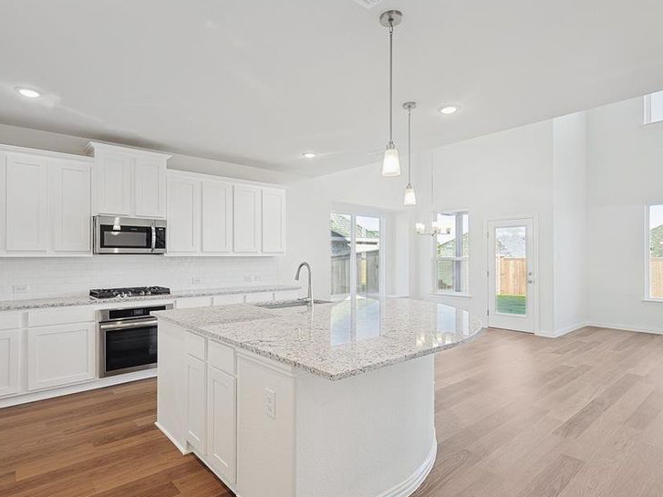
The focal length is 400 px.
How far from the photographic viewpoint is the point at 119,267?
4545 millimetres

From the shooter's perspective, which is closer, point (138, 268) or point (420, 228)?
point (138, 268)

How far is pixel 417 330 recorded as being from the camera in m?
2.17

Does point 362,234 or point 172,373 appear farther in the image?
point 362,234

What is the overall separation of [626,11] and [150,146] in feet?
14.8

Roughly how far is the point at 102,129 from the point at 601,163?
26.7 feet

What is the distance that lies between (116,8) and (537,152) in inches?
266

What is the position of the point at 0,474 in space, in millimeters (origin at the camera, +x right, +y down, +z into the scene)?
(-2066, 1410, 2385)

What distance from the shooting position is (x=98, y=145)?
4.05m

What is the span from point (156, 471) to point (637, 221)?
26.7 ft

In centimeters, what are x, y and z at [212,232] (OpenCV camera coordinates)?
(-153, -21, 504)

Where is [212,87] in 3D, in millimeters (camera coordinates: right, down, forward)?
(-948, -1275, 3119)

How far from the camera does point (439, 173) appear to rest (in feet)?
27.8

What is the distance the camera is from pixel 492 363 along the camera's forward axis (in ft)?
16.5

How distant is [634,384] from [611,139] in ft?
16.4

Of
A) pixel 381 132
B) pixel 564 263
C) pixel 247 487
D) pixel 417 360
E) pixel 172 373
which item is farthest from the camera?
pixel 564 263

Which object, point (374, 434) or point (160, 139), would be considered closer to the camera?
point (374, 434)

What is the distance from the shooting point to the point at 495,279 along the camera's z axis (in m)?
7.45

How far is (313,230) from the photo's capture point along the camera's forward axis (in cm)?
660

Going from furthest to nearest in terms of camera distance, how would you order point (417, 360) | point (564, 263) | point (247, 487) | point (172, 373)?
1. point (564, 263)
2. point (172, 373)
3. point (417, 360)
4. point (247, 487)

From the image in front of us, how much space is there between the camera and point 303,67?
2829mm

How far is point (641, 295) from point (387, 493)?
706 cm

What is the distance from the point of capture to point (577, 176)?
745cm
